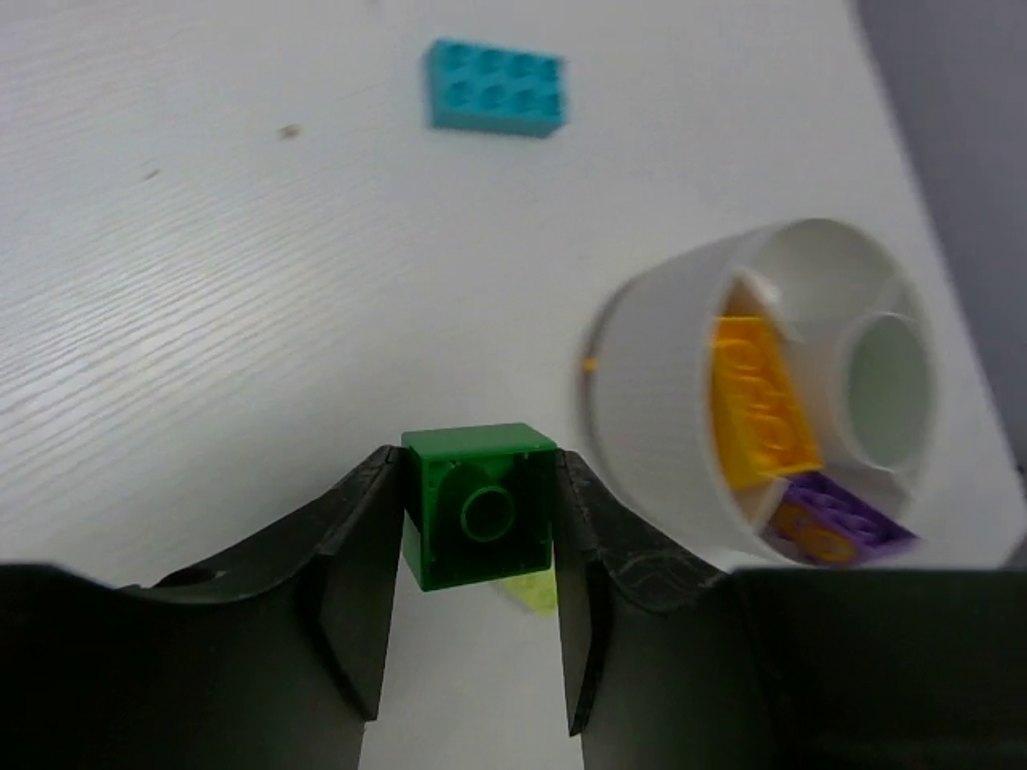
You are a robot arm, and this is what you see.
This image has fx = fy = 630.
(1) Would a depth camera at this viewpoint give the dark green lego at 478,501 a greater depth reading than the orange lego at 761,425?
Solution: No
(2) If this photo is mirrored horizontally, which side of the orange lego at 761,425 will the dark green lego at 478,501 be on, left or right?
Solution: Right
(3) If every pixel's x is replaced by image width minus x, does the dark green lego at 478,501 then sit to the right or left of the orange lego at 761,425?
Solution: Right
